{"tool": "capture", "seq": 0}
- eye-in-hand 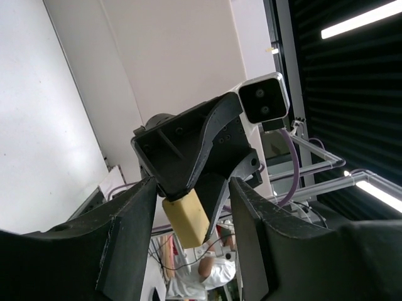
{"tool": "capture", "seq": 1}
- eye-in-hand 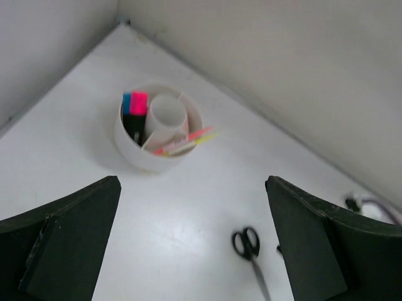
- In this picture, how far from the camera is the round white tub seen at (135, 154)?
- 397 mm
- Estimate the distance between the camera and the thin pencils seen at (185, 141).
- 422 mm
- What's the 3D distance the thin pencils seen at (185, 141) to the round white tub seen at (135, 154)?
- 86 mm
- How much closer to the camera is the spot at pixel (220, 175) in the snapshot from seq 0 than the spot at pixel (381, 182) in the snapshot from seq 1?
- 543 mm
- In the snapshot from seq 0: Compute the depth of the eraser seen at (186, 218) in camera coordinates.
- 139 mm
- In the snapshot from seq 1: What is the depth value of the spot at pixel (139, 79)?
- 543 mm
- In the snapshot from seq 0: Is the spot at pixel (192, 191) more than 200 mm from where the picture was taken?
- no
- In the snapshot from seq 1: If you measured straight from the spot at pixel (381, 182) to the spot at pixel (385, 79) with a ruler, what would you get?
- 384 mm
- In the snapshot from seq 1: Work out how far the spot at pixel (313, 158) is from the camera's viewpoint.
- 706 mm
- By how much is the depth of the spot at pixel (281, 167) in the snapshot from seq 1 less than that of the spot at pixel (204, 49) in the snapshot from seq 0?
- 178 mm
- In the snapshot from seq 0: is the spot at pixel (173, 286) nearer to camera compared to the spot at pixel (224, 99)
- no
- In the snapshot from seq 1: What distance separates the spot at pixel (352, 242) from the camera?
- 65 mm
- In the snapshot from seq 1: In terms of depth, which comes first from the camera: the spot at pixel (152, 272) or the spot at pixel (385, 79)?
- the spot at pixel (152, 272)
